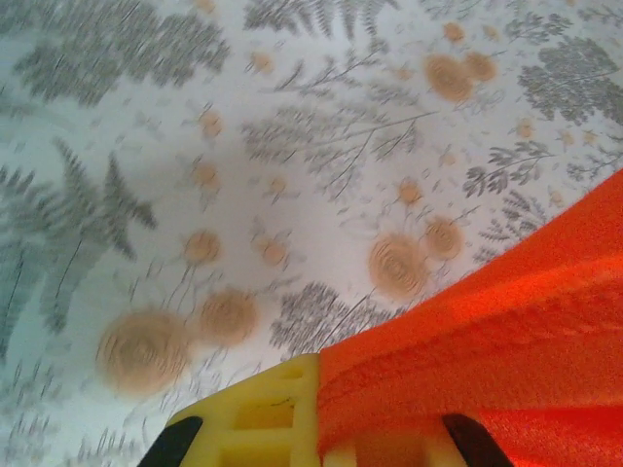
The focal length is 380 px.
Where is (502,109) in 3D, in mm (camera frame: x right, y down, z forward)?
(157, -104, 313)

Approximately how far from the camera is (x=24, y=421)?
0.156 meters

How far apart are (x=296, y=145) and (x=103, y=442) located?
0.184m

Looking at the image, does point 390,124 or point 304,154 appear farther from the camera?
point 390,124

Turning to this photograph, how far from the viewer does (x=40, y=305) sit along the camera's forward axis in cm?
17.1

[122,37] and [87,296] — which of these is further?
[122,37]

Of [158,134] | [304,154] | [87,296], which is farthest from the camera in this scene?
[304,154]

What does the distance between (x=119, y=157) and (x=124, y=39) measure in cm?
8.2

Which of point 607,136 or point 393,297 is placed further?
point 607,136

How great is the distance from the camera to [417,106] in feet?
0.934

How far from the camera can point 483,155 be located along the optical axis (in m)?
0.289

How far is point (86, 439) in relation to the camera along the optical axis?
16.0 cm

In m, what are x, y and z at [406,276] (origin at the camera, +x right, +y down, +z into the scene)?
(0.056, 0.026, 0.233)

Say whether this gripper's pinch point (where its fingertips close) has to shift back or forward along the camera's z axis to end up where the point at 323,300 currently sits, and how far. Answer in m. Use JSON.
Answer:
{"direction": "forward", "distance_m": 0.119}

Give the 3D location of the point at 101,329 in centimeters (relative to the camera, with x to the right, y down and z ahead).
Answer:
(-9.9, 4.4, 17.5)

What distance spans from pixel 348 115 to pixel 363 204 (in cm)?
6.7

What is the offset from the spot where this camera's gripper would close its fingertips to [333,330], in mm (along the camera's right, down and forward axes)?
(8, 18, 115)

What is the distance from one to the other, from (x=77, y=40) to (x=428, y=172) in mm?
235

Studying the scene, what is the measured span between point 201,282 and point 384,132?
160 mm

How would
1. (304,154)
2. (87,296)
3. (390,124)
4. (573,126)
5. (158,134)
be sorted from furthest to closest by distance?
(573,126)
(390,124)
(304,154)
(158,134)
(87,296)

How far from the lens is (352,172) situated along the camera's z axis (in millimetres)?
247

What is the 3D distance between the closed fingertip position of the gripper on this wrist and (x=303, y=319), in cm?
11.2

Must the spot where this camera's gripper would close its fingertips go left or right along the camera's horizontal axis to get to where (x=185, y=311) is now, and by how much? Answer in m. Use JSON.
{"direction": "left", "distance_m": 0.066}

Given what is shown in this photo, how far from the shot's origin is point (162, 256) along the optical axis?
0.638 ft

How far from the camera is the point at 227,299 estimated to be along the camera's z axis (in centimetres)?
19.7

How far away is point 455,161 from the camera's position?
0.278 meters

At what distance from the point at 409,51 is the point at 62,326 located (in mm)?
300
